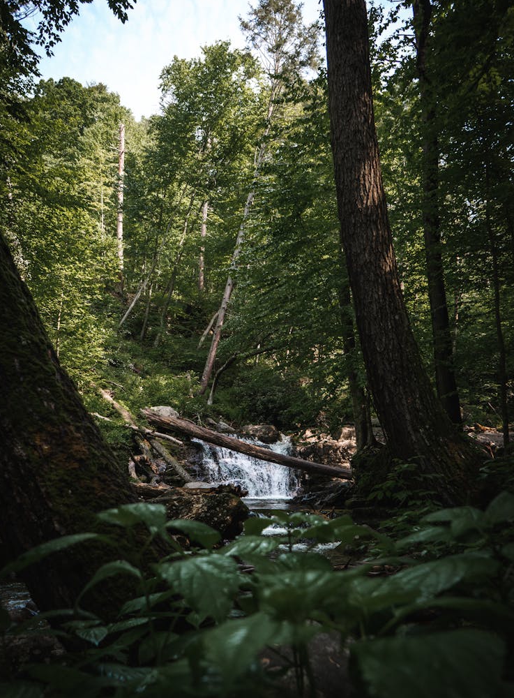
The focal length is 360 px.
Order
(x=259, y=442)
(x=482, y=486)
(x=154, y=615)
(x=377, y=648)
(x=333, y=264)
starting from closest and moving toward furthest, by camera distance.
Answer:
1. (x=377, y=648)
2. (x=154, y=615)
3. (x=482, y=486)
4. (x=333, y=264)
5. (x=259, y=442)

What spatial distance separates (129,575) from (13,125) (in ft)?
28.1

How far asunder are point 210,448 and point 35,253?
6.57 meters

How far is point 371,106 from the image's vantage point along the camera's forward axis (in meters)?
3.72

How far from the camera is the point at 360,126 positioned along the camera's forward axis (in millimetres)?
3648

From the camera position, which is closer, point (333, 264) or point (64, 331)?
point (333, 264)

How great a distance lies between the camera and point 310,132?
267 inches

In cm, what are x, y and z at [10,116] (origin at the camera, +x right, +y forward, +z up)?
(-499, 728, 469)

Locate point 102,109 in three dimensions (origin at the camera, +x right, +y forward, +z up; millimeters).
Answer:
(-10010, 23274, 15472)

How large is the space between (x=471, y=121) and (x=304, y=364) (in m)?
4.54

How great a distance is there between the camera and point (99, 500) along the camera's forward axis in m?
1.50

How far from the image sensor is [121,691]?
61 cm

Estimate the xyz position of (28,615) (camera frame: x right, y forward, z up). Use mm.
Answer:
(-1578, 2461, -1841)

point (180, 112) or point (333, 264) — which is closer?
point (333, 264)

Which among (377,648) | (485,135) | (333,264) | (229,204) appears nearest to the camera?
(377,648)

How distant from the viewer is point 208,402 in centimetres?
1403

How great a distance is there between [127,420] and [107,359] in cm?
272

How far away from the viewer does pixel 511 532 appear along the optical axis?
1.25 meters

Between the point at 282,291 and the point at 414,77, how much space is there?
3853 millimetres

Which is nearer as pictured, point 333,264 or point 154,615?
point 154,615

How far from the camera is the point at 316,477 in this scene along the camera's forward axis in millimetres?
9637

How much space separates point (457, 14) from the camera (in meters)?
3.50

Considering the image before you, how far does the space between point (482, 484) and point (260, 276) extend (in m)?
5.37
